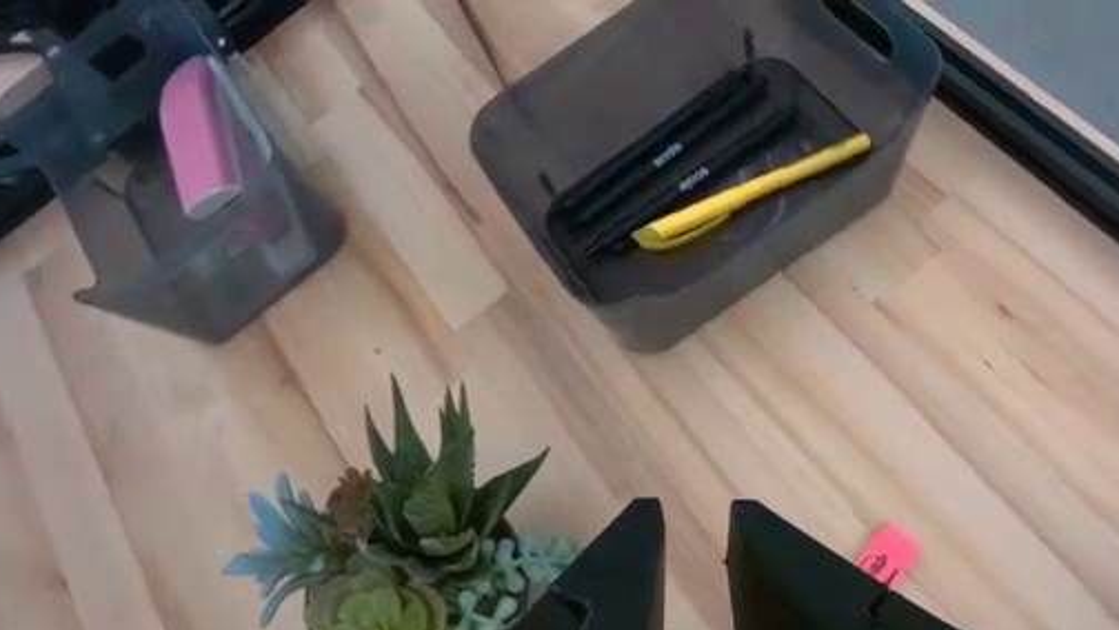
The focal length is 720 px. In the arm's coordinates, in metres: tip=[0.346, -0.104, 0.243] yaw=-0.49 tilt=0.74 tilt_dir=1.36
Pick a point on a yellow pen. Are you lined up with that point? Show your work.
Yellow pen: at (676, 229)
Where the gripper would land if lowered vertically: (782, 622)
Offset right in the picture ≈ -0.043 m
Offset up in the picture ≈ 0.206 m
Picture right, in the arm's axes = (cos(yaw), sin(yaw)) = (cos(-0.49), sin(-0.49)) = (0.882, -0.471)
Picture up, in the arm's axes = (-sin(yaw), cos(yaw)) = (0.471, 0.882)
Move = offset right × picture right + offset up × picture up = -0.043 × (0.882, -0.471) + 0.206 × (0.471, 0.882) = (0.059, 0.202) m
Goal = tip + move = (0.346, -0.104) + (0.059, 0.202) = (0.405, 0.098) m
Distance to move = √(0.059² + 0.202²) = 0.210 m
Lined up (within 0.02 m)? 0.210 ≥ 0.02, so no
